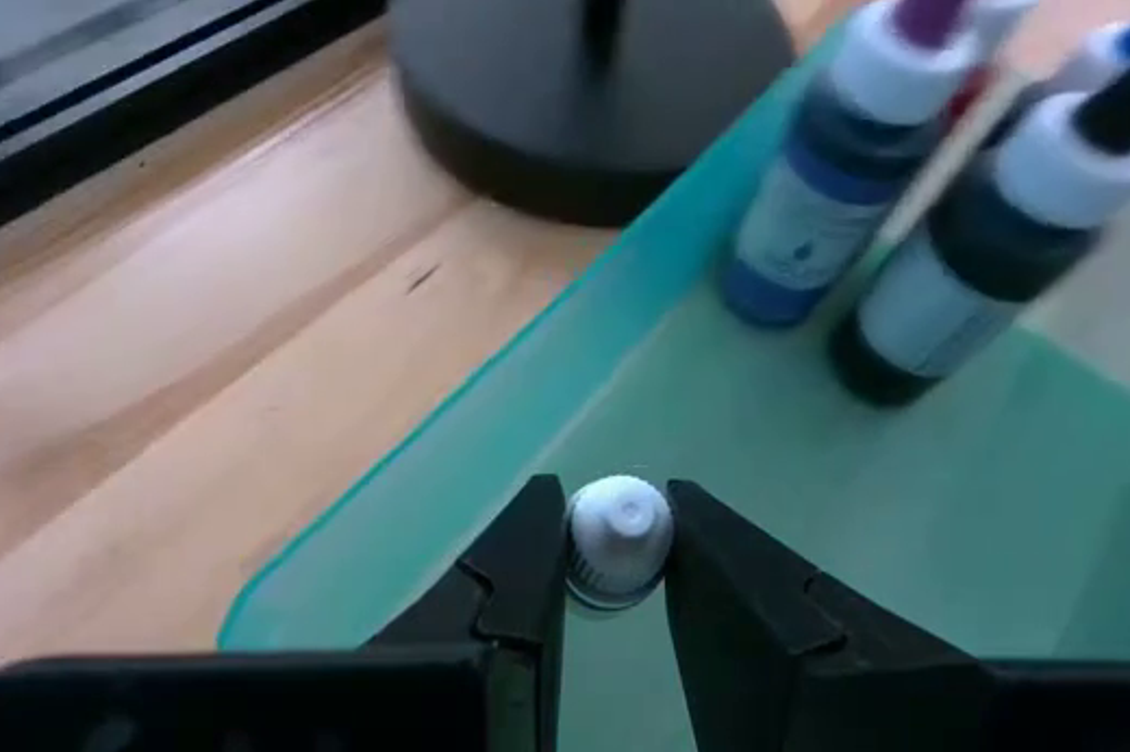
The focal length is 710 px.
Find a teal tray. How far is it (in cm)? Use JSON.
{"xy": [992, 505], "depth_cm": 21.3}
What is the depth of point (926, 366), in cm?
20.3
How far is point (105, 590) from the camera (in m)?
0.174
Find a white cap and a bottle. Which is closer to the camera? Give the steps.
White cap: at (620, 511), depth ≈ 9.5 cm
Bottle: at (861, 140), depth ≈ 16.8 cm
Compare the depths: 9.5 < 16.8
Answer: white cap
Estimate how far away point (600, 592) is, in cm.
9.8
